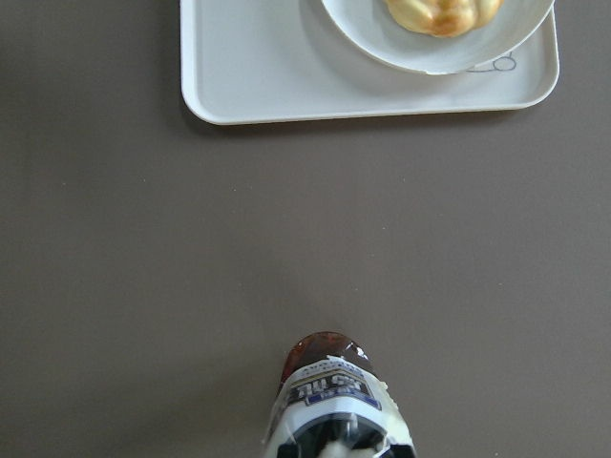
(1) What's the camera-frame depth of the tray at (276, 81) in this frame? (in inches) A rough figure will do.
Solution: 15 inches
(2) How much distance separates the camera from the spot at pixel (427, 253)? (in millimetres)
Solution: 357 millimetres
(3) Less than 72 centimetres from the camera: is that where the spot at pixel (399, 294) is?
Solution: yes
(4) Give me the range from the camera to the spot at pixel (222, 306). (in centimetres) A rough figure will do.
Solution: 36 centimetres
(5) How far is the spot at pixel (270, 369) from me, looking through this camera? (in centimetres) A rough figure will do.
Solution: 35 centimetres
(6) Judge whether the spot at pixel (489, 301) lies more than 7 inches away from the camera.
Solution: yes
